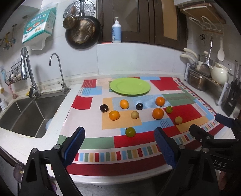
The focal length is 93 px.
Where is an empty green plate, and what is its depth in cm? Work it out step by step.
Position in the image: (130, 86)
Edges: (109, 86), (150, 86)
Apparent span = 150 - 109 = 41 px
Actual span ≈ 22.3 cm
Distance from the camera = focal length × actual span / apparent span = 93 × 22.3 / 41 = 50.6 cm
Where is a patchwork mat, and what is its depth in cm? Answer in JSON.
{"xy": [177, 84], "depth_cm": 57.3}
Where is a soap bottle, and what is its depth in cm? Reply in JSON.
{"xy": [116, 31], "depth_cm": 44.8}
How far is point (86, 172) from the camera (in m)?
0.16
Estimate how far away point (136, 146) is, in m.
0.22
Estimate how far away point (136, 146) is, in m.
0.22
